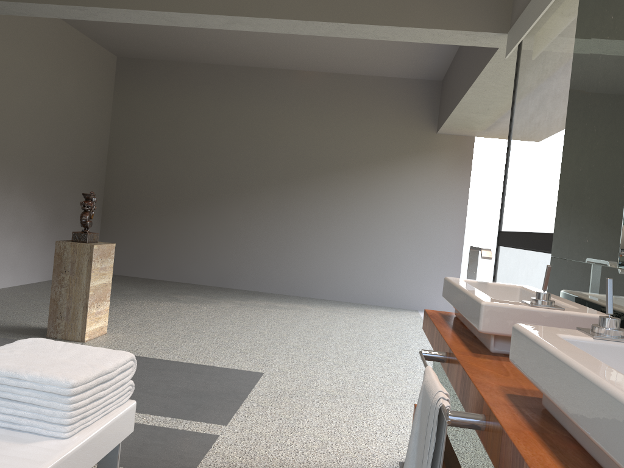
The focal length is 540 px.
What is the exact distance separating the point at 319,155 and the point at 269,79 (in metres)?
1.23

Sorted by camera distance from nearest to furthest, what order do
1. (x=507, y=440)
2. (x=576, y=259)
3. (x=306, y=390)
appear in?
(x=507, y=440), (x=576, y=259), (x=306, y=390)

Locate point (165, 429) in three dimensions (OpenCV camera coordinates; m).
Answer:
(-0.67, 0.93, 2.49)

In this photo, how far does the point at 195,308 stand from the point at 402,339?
2.12 m

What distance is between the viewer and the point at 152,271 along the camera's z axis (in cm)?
743

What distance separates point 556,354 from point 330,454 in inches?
68.8

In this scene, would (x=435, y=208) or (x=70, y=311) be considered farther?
(x=435, y=208)

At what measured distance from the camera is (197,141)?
7.35 meters

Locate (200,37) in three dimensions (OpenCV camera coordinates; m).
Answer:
(-1.29, -2.21, 6.25)

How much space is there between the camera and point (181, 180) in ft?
24.2

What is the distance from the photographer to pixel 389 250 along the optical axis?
23.2 feet

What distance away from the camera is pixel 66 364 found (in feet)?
4.20

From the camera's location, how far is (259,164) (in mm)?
7262

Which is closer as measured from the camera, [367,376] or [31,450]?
[31,450]

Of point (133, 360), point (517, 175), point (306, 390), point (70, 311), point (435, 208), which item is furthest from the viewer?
point (435, 208)

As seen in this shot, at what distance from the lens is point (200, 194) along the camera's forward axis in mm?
7350

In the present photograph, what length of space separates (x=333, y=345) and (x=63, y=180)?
4.03m

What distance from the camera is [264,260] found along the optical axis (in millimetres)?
7261

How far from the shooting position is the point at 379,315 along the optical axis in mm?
6303

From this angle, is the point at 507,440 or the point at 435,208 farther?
the point at 435,208

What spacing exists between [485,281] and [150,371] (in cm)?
216

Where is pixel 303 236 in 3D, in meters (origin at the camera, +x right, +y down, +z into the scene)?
(-0.11, 0.11, 7.21)

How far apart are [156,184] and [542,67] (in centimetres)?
534
